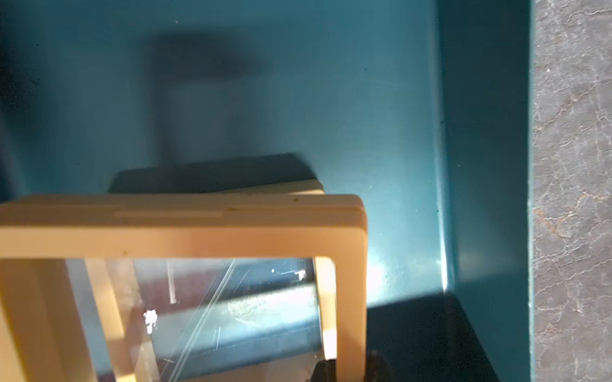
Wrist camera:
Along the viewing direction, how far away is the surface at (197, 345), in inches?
Estimated at 6.5 in.
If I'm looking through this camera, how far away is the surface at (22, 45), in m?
That's 0.134 m.
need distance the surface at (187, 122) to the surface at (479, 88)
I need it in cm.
roughly 11.5 cm
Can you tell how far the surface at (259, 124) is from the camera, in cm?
It's roughly 14.7 cm from the lens.
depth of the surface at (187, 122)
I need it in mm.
Depth: 145 mm.
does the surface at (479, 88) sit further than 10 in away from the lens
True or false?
false
